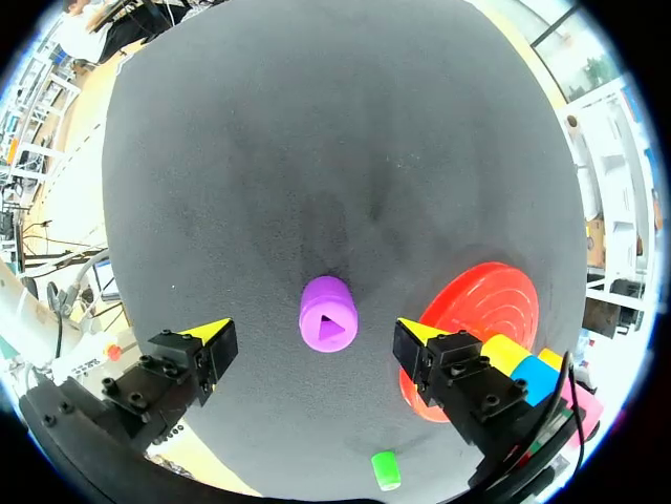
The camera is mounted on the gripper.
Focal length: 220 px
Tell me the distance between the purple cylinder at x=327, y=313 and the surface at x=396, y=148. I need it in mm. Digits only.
130

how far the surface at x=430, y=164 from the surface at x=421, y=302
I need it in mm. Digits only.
110

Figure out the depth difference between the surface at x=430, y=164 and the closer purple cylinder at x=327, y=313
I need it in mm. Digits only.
48

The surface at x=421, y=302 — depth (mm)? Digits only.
158

